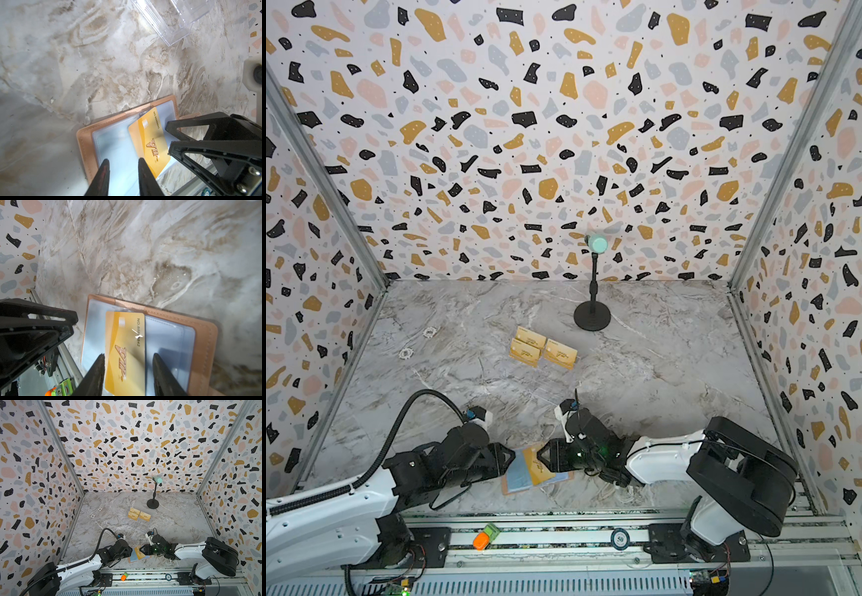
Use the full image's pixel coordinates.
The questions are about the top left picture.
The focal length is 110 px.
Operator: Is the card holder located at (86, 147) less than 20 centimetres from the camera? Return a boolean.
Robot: True
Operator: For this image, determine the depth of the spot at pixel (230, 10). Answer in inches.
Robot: Its depth is about 14.4 inches.
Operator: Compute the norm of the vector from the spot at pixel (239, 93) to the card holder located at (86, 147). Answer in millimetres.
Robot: They're about 544 millimetres apart.
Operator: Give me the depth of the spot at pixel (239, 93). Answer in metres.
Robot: Roughly 0.426 metres from the viewpoint.
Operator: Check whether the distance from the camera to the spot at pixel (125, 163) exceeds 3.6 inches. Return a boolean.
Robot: True
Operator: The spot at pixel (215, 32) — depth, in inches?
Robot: The depth is 11.8 inches.
